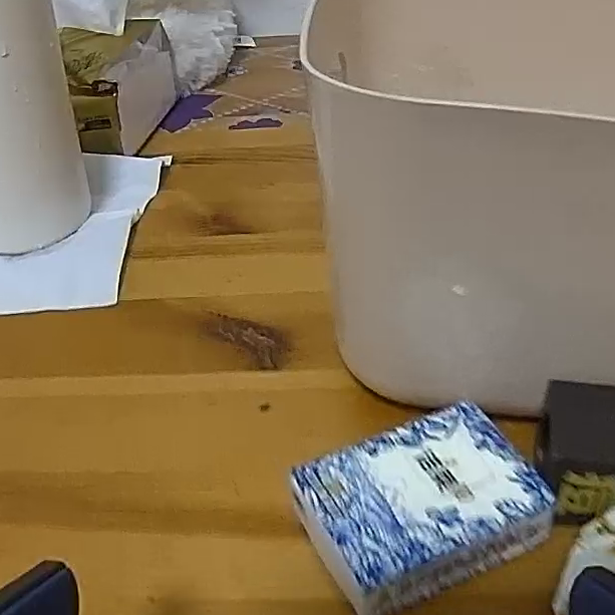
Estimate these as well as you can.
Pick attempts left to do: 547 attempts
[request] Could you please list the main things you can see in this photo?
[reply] I can see a large pale bin, a patterned box, a dark box, a whitish cylindrical object, some white paper, a greenish-yellow box and something white and fluffy on a wooden surface.
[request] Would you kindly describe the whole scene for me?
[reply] The photo shows a wooden surface with visible knots, with a small patterned box in front of a large off-white container. A pale cylindrical object rests on white paper at the left, and a dark box is partly visible at the right. Farther back are a greenish-yellow box, a fluffy white item and a patterned brown area with purple shapes.
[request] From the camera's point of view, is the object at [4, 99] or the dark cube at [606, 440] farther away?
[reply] object at [4, 99]
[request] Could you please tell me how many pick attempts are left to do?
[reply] There are 547 attempts left to do.
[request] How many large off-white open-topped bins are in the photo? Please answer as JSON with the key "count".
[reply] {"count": 1}
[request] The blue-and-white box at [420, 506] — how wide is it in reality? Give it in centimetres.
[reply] 6.6
